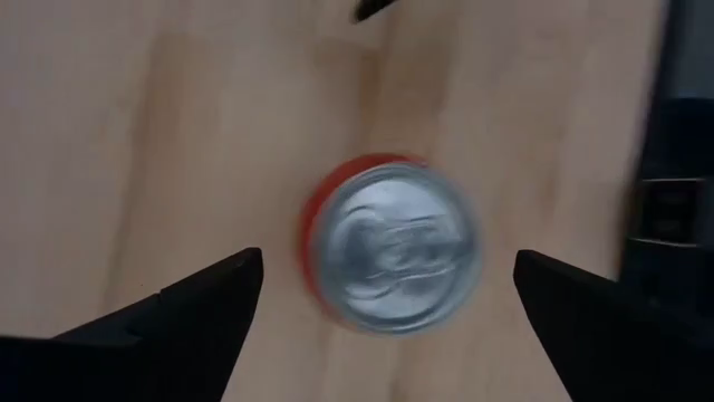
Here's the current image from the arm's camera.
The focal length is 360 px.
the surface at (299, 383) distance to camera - 231 millimeters
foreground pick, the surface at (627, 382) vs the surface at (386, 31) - The surface at (627, 382)
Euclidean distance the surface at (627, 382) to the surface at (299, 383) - 203 millimeters
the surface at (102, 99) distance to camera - 211 millimeters
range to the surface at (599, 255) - 264 millimeters
